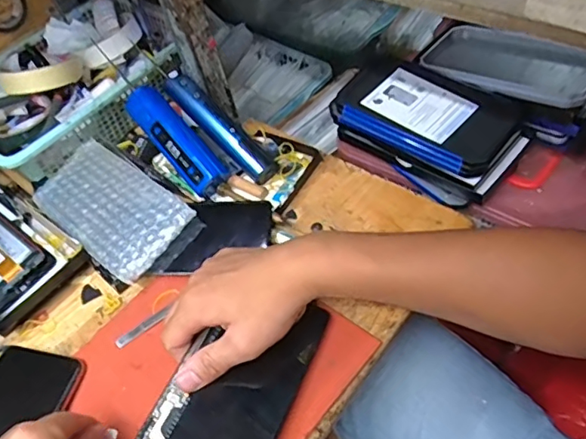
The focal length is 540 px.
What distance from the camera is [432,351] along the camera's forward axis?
51.9 cm

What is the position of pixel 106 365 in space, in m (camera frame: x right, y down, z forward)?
(-0.156, 0.122, 0.447)

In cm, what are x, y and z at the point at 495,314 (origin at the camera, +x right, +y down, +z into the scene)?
(14.2, 6.6, 37.4)

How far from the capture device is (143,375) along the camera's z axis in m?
0.438

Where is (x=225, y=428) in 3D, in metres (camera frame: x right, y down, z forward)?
(-0.048, 0.148, 0.381)

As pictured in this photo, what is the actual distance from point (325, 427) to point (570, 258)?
0.208m

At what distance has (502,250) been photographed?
357mm

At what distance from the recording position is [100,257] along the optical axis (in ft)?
1.612

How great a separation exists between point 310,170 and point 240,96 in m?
0.302

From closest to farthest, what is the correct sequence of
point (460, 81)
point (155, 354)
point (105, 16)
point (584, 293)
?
point (584, 293) < point (155, 354) < point (460, 81) < point (105, 16)

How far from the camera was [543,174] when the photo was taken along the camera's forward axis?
0.530 m

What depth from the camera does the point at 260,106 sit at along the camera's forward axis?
776 millimetres

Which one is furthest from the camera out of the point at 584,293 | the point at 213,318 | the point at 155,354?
the point at 155,354

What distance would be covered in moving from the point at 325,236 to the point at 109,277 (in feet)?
0.704

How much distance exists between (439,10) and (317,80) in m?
0.429

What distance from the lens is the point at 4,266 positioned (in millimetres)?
487

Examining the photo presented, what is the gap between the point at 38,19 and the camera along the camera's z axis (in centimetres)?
64.7

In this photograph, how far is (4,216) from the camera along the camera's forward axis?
20.98 inches

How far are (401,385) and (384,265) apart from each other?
186 mm

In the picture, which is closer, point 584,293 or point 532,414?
point 584,293

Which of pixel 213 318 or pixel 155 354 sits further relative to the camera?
pixel 155 354

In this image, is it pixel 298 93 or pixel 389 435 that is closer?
pixel 389 435

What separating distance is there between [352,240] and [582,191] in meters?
0.263
